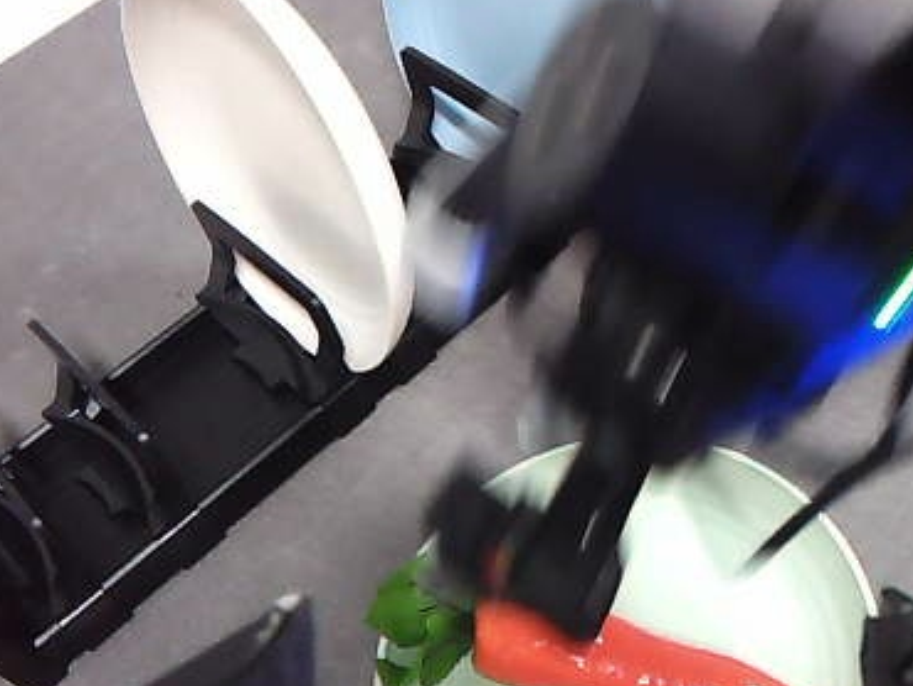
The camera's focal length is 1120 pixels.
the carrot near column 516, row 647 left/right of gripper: left
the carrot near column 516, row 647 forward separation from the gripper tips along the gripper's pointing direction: 258 millimeters
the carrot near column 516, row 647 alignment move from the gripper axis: left: 29 millimeters and down: 168 millimeters
